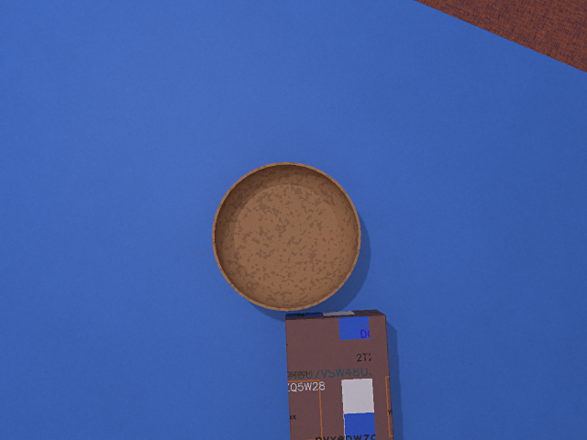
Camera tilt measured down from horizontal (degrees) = 85
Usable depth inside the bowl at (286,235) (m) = 0.020
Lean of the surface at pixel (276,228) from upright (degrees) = 90
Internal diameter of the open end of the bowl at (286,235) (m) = 0.094
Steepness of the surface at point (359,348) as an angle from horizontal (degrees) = 0
